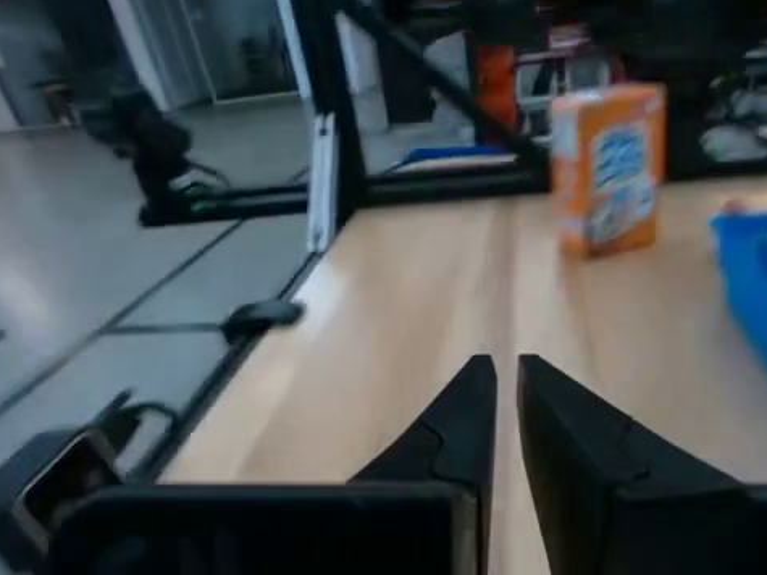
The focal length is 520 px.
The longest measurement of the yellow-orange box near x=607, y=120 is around 4.9 inches.
